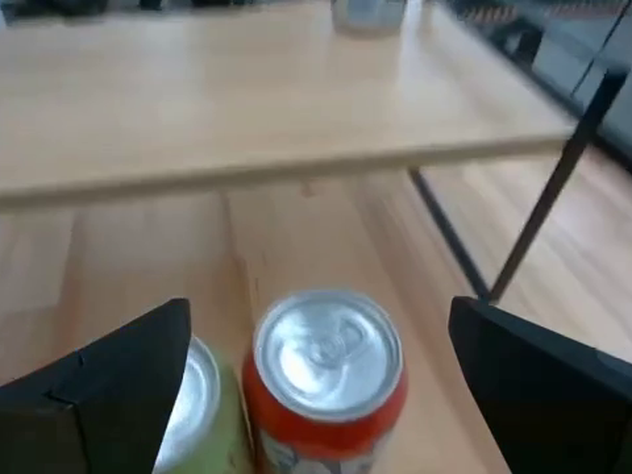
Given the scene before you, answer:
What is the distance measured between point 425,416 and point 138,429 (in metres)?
0.224

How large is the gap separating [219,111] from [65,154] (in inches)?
3.18

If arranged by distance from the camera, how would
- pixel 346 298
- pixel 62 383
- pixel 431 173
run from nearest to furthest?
pixel 62 383, pixel 346 298, pixel 431 173

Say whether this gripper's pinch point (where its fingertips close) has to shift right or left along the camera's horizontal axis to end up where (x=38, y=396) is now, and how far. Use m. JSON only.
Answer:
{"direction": "left", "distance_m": 0.041}

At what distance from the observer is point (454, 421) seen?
10.33 inches

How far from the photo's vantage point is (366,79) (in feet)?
0.845

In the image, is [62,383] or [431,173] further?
[431,173]

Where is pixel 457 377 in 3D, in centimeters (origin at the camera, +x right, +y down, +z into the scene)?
(9.1, 9.1, 28.2)

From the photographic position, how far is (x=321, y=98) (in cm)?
24.1

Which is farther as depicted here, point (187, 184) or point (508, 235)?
point (508, 235)

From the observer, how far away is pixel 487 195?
404 mm

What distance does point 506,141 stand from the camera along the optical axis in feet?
0.719

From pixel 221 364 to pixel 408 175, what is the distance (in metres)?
0.311

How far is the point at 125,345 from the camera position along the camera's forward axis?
75mm

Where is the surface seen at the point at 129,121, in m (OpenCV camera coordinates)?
(-0.099, -0.061, 0.219)

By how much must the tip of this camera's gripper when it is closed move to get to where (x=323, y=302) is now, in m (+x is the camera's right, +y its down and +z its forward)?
(0.000, 0.008, 0.066)

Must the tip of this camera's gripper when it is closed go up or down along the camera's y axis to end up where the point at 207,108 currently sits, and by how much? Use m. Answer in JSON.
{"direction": "up", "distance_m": 0.089}

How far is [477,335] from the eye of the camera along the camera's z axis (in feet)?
0.317

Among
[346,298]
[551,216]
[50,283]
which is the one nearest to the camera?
[346,298]

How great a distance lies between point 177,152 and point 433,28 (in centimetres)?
21.3

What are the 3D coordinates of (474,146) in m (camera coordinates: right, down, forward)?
(0.079, -0.045, 0.218)

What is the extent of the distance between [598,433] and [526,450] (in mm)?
19

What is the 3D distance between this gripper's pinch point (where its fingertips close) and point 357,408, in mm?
55

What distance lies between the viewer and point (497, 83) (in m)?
0.254

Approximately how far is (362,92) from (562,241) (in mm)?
229

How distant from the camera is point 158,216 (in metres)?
0.370

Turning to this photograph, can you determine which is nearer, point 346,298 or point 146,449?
point 146,449
